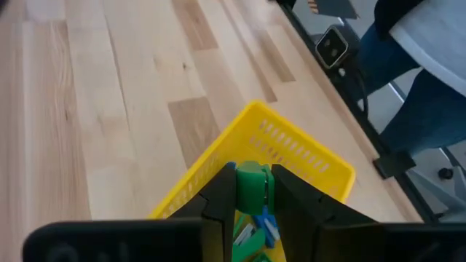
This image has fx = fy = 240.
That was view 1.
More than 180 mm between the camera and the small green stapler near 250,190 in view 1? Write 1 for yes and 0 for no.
0
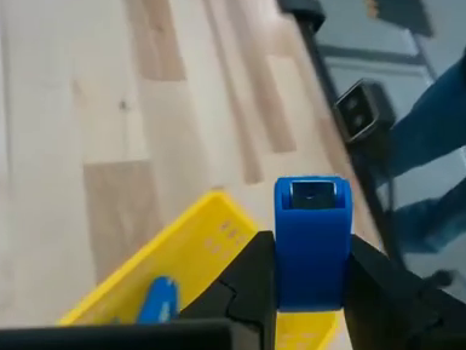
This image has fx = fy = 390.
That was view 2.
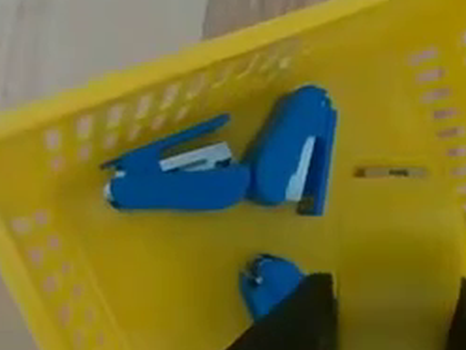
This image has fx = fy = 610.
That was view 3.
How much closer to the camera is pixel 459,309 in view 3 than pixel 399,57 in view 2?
1891 mm
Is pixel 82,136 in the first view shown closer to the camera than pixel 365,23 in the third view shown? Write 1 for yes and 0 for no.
0
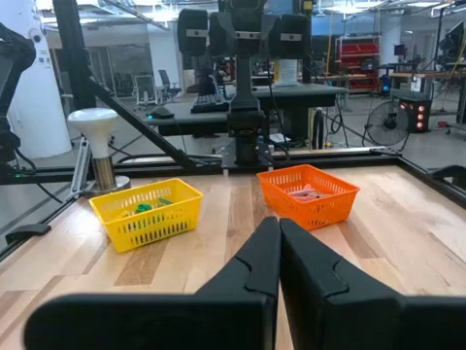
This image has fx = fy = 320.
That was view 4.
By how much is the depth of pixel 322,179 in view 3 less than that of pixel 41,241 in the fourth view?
319 mm
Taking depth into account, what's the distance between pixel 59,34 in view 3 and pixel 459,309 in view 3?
~142 mm
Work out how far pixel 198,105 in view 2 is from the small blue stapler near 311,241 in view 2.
~267 mm
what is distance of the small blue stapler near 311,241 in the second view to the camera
~88 mm
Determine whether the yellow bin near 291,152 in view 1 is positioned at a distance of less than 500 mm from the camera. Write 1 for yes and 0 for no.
1
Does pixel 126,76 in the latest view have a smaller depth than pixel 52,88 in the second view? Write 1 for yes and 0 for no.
0
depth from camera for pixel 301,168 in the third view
~186 mm
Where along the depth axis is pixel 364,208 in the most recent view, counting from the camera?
~543 mm
